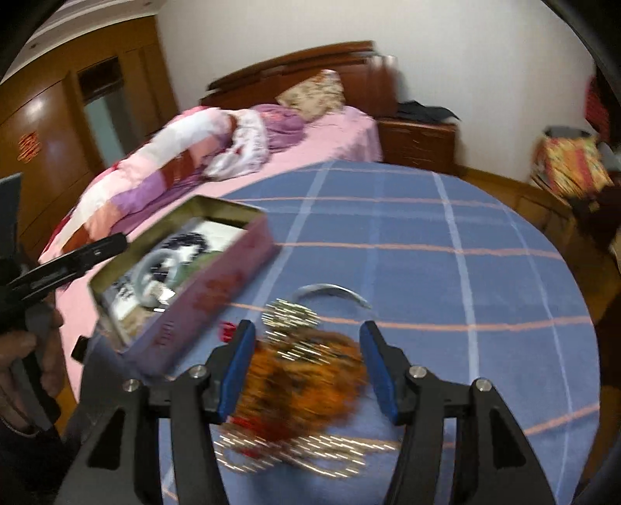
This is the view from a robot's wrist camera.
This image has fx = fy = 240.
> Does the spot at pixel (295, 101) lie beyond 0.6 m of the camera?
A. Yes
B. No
A. Yes
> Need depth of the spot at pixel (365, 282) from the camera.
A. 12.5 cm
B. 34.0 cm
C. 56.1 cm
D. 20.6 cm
D. 20.6 cm
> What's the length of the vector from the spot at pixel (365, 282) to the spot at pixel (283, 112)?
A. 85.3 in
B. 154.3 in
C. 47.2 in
C. 47.2 in
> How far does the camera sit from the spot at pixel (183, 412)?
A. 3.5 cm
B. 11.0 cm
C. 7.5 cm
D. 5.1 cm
D. 5.1 cm
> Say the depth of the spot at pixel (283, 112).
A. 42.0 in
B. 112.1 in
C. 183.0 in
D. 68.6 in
A. 42.0 in
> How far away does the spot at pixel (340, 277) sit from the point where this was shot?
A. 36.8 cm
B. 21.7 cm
B. 21.7 cm
